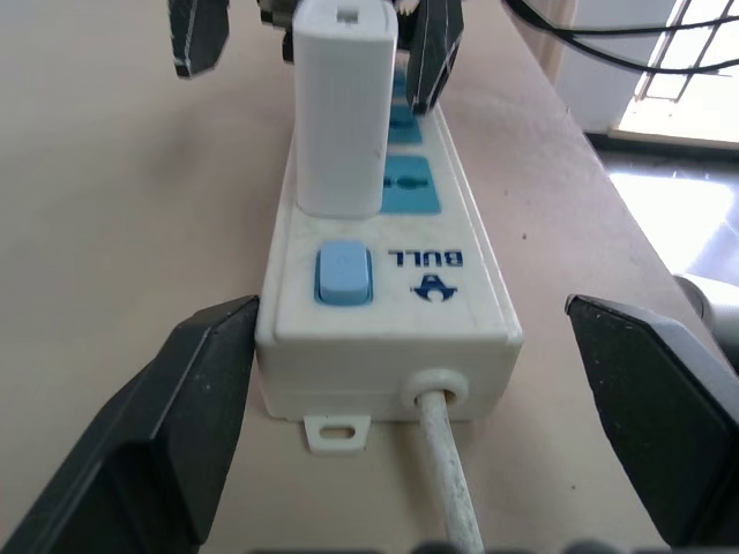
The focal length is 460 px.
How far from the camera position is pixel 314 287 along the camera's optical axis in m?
0.100

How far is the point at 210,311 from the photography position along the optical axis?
92mm

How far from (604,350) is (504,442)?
0.039 meters

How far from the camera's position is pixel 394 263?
0.348ft

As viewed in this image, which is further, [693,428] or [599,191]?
[599,191]

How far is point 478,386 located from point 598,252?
0.094 meters

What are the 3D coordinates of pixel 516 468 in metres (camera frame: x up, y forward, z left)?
(-0.046, 0.108, -0.035)

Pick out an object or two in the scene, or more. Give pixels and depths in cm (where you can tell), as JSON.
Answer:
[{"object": "power strip", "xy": [388, 309], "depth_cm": 9.6}, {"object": "thin cord", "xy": [449, 491]}]

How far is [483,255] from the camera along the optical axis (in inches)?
4.36

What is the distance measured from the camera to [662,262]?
164 mm

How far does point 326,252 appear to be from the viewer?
10.3 centimetres

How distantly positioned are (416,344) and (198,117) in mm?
179

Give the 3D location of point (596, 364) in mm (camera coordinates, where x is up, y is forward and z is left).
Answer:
(-17, 90, -45)

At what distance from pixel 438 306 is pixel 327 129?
4.8cm

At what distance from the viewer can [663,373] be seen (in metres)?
0.070

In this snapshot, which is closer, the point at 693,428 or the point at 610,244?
the point at 693,428

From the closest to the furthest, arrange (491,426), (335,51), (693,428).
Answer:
(693,428) < (335,51) < (491,426)

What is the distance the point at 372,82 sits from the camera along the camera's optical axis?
3.84 inches
